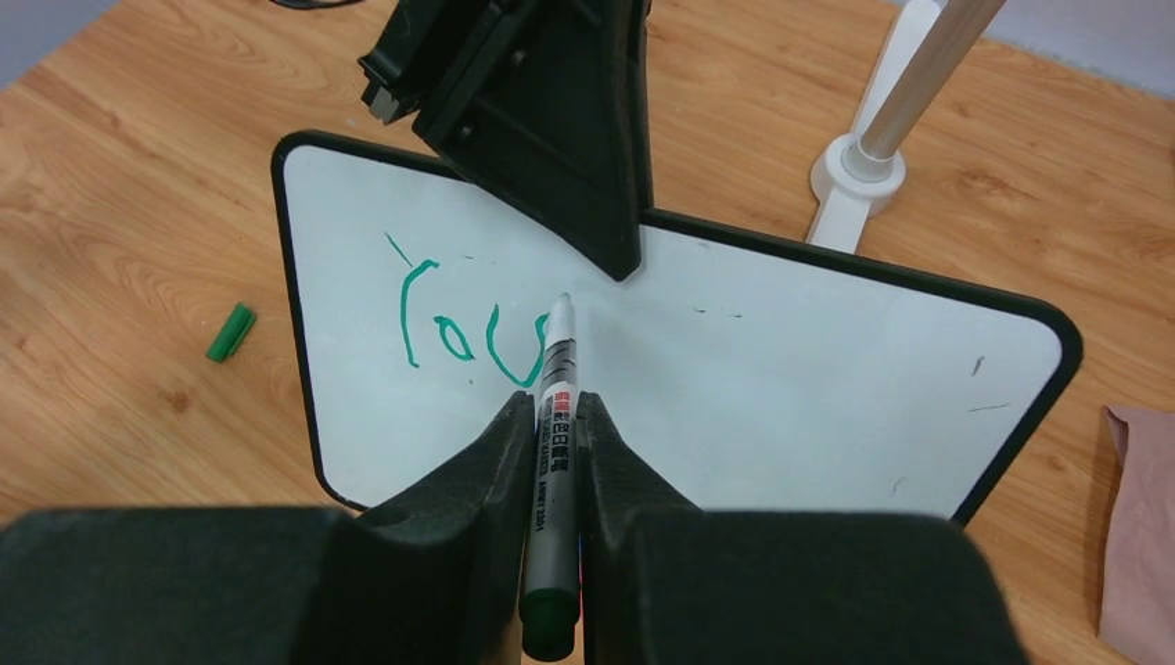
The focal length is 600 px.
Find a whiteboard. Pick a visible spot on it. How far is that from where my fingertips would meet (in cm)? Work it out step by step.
Where the fingertips would meet: at (558, 408), depth ≈ 14.9 cm
Whiteboard: at (818, 380), depth ≈ 21.5 cm
Forward = object depth - fingertip depth = 21.5 - 14.9 = 6.6 cm
Right of the fingertips ≈ 9.1 cm
Down from the fingertips ≈ -0.1 cm
Total distance = √(forward² + right² + down²) = √(6.6² + 9.1² + (-0.1)²) = 11.2 cm
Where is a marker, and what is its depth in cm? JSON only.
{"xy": [549, 608], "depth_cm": 9.1}
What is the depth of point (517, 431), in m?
0.115
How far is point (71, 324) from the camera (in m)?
0.412
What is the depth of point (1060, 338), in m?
0.186
